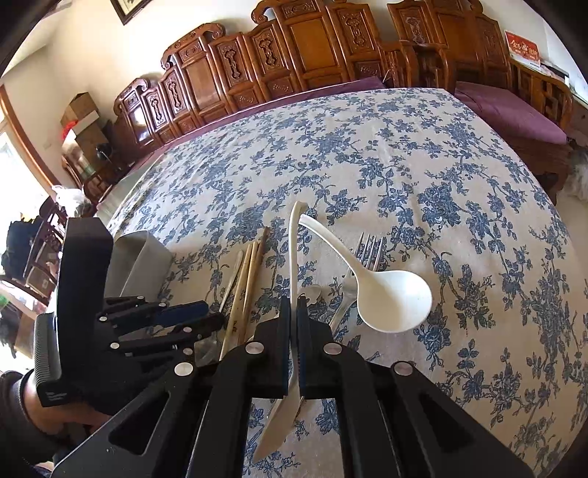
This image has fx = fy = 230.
nearer item, the surface at (209, 106) vs the surface at (149, 140): the surface at (209, 106)
sensor-to-surface at (460, 176) distance: 216 mm
range delta the surface at (298, 262) minus the surface at (439, 379): 103 mm
lens-to-surface at (339, 340) distance: 164 mm
the surface at (105, 220) depth: 576 mm
estimated 3D distance, the surface at (298, 262) to the surface at (339, 340): 86 mm
dist the surface at (105, 220) to the surface at (460, 176): 924 mm
